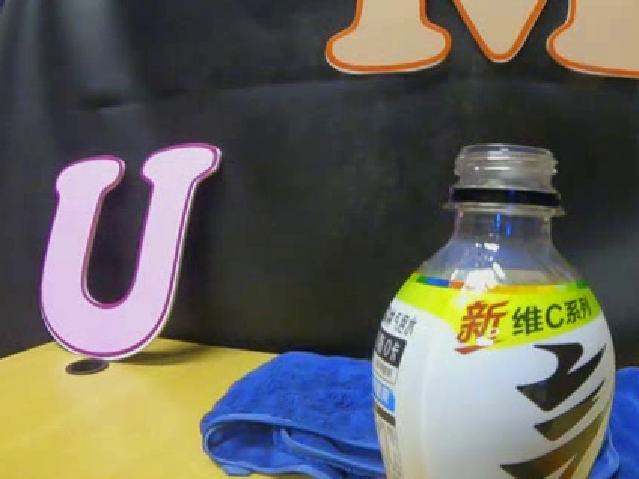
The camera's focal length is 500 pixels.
<question>how far away is the blue towel near (285,422) from the camera in this shot
Reply in plain English.</question>
<answer>28.1 cm or so.</answer>
<question>What's the z-distance of the point at (131,207) from the camera? Reply in plain English.</question>
<answer>It's 58.7 cm away.</answer>
<question>What is the depth value of the point at (249,326)? Reply in plain English.</question>
<answer>Around 55.4 cm.</answer>
<question>I want the depth gap: how far behind the point at (593,207) is the point at (350,344)? Reply in plain English.</question>
<answer>Roughly 12.4 cm.</answer>
<question>how far away is the point at (476,119) from the camera in this shot
Reply in plain English.</question>
<answer>Around 41.2 cm.</answer>
<question>does the point at (600,326) sit closer to the lens than the point at (137,395) does</question>
<answer>yes</answer>
<question>Give the 3D distance separating the point at (476,119) and the point at (600,326). Reply in plain English.</question>
<answer>The distance is about 36.8 cm.</answer>
